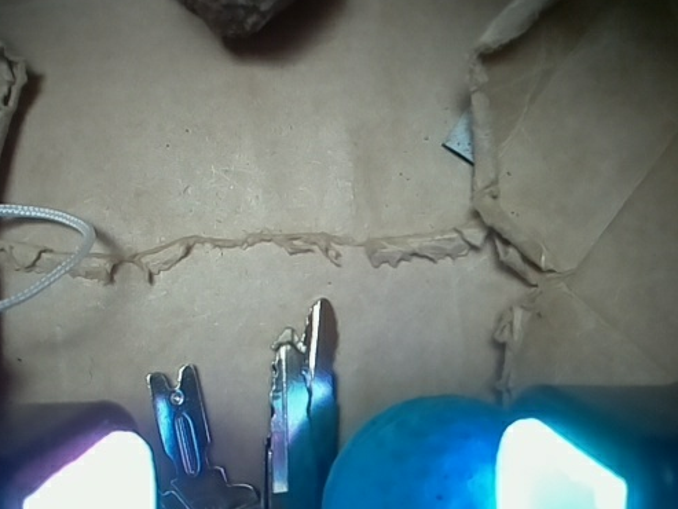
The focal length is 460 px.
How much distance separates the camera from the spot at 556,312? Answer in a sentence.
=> Judging by eye, the spot at 556,312 is 9.3 centimetres from the camera.
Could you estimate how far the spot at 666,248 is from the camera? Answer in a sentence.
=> In camera coordinates, the spot at 666,248 has a depth of 9.6 centimetres.
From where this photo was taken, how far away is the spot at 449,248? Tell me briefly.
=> The depth of the spot at 449,248 is 9.4 centimetres.
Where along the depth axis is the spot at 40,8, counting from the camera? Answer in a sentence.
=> Looking through the camera, the spot at 40,8 is about 9.5 centimetres away.
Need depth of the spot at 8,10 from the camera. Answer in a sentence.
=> The camera sees the spot at 8,10 at a depth of 9.4 centimetres.
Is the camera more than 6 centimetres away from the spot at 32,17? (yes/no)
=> Yes.
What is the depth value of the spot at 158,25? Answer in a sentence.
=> The photo places the spot at 158,25 at a depth of 9.8 centimetres.
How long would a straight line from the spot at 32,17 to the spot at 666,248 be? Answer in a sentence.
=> The distance of the spot at 32,17 from the spot at 666,248 is about 14.8 centimetres.
